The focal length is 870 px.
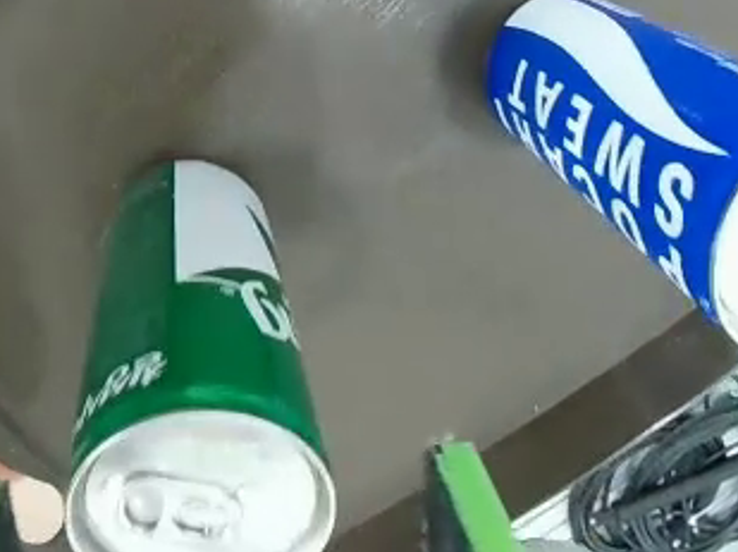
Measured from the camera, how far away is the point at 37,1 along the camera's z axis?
0.212m

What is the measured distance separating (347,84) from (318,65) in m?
0.011

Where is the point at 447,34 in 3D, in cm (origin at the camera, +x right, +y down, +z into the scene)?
(2.5, -7.2, 25.2)

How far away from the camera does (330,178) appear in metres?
0.267

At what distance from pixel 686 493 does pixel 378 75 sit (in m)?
0.686

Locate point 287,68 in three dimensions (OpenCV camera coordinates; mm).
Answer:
(-23, -60, 244)

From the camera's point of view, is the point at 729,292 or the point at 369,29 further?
the point at 369,29

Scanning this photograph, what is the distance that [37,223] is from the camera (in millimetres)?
245

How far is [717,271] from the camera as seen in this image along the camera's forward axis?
16.7cm

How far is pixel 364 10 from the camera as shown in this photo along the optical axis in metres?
0.241

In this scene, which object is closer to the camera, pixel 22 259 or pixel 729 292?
pixel 729 292

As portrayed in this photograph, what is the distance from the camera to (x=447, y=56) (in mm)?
256

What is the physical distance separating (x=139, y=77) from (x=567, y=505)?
71.5 cm

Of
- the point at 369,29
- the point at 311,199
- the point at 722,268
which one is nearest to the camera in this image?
the point at 722,268

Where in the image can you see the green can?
[192, 393]

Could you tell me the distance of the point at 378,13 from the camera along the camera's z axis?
0.243 meters

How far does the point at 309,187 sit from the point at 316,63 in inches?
1.60

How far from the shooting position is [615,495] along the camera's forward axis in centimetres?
82.6
